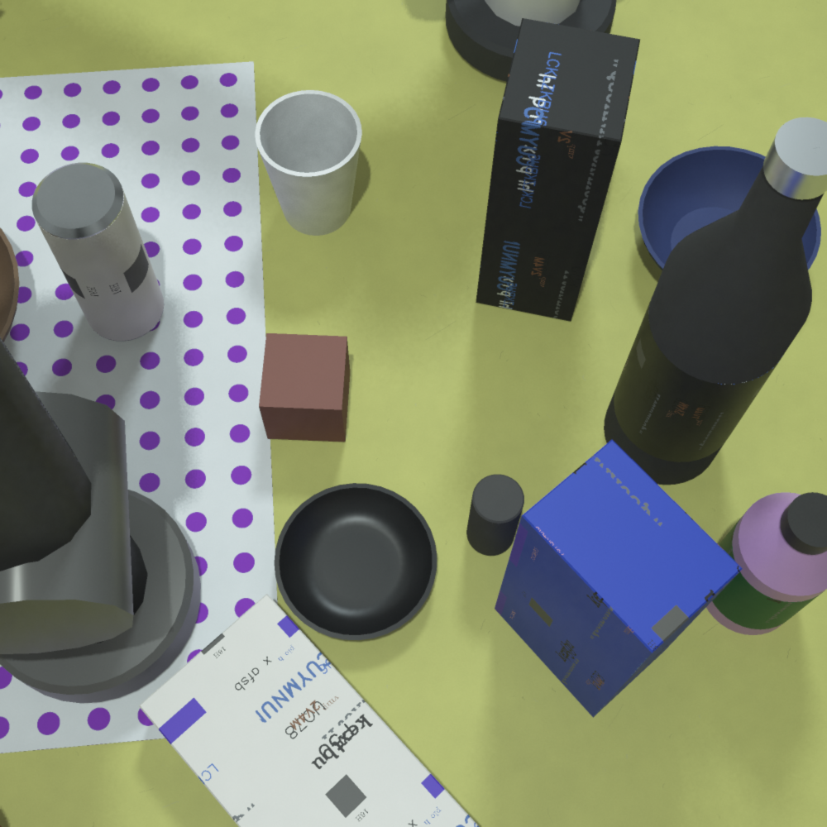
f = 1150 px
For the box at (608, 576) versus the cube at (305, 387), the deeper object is the cube.
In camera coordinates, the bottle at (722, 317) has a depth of 55.9 centimeters.
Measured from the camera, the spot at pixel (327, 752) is 63.3 centimeters away.
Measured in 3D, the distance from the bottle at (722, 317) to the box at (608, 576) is 13.9 centimeters.
